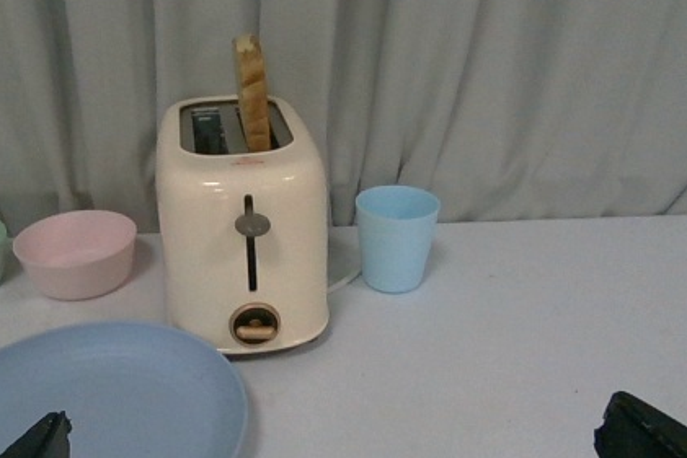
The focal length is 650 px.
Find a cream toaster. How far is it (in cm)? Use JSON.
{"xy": [242, 212], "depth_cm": 46.4}
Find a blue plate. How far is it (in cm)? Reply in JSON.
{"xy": [154, 405], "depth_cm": 48.9}
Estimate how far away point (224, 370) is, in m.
0.493
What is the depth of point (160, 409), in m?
0.483
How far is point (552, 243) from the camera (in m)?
0.697
